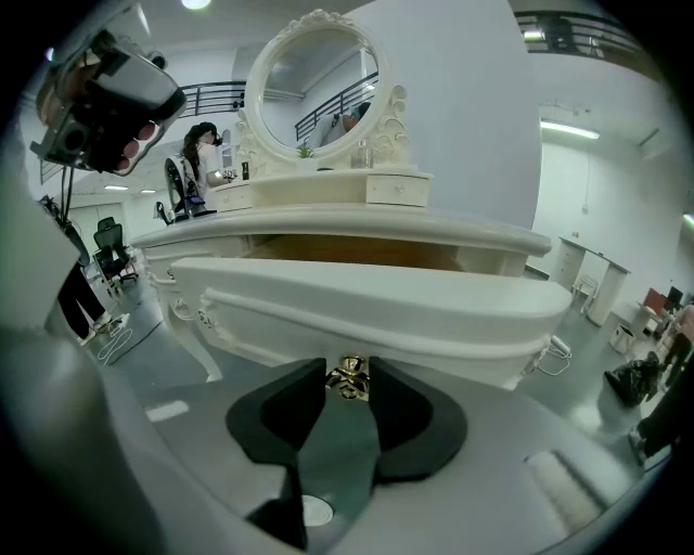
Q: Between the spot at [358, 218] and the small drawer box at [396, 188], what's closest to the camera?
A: The spot at [358, 218], it seems.
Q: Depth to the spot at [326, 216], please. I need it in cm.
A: 17.2cm, roughly.
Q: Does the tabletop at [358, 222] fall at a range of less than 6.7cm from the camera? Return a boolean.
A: False
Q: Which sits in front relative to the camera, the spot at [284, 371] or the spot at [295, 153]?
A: Looks like the spot at [284, 371].
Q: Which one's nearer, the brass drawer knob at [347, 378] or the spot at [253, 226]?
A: The brass drawer knob at [347, 378], I think.
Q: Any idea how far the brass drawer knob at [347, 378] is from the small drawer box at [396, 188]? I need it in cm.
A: Roughly 42.7cm.
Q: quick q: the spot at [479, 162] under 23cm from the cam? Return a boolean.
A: False
